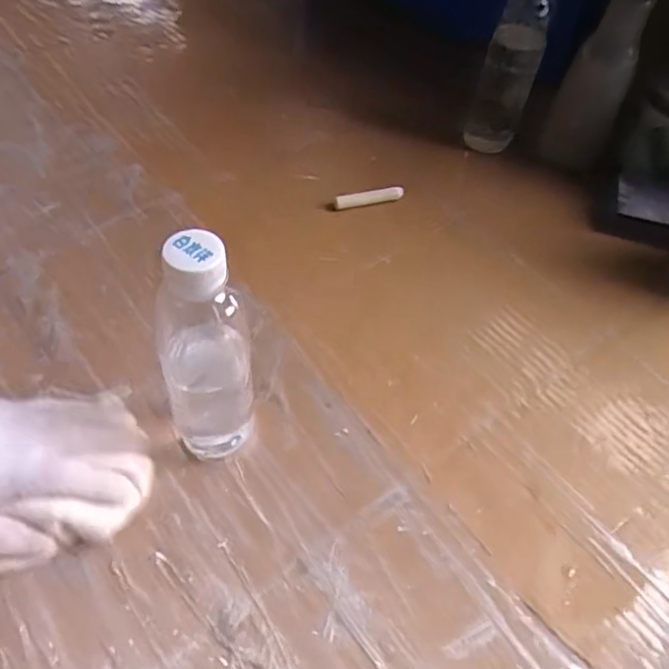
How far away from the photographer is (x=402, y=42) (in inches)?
42.62

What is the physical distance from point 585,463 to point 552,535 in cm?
6.5

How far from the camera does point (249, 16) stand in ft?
3.421

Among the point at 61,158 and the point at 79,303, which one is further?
the point at 61,158

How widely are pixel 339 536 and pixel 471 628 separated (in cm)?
10.0

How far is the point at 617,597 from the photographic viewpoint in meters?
0.395

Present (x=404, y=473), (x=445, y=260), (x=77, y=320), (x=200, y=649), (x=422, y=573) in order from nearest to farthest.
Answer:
(x=200, y=649) → (x=422, y=573) → (x=404, y=473) → (x=77, y=320) → (x=445, y=260)

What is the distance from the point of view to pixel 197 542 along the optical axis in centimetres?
40.1

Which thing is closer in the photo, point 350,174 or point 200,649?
point 200,649

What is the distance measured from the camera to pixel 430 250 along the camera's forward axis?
58.4cm

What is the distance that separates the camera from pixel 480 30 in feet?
3.496

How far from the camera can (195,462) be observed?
435mm

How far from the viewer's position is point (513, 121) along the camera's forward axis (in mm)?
685

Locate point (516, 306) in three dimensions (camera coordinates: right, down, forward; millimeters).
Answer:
(160, -24, 539)

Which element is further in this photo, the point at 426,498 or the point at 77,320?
the point at 77,320

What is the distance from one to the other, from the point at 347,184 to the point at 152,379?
28.7 centimetres

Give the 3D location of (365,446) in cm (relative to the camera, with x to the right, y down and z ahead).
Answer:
(2.3, 8.5, 45.5)

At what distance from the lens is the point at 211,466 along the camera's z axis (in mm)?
434

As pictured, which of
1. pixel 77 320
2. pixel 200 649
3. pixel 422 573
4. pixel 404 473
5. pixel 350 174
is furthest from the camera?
pixel 350 174

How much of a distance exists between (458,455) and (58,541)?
0.284 metres

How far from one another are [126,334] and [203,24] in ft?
2.575

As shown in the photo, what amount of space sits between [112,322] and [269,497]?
0.688 feet

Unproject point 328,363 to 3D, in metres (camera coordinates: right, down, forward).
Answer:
(-0.005, 0.024, 0.498)
